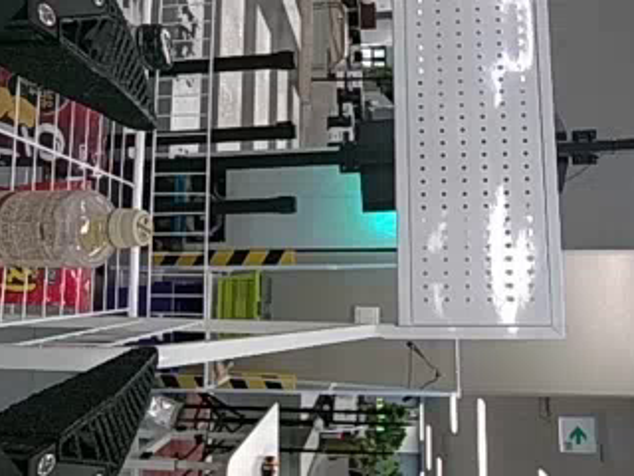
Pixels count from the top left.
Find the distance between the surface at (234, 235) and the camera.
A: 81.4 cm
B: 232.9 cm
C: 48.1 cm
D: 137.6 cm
B: 232.9 cm
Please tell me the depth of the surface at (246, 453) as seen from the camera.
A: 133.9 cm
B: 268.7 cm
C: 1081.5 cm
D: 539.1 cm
A: 133.9 cm
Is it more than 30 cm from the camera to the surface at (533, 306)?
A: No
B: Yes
B: Yes
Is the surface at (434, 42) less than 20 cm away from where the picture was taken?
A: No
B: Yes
A: No
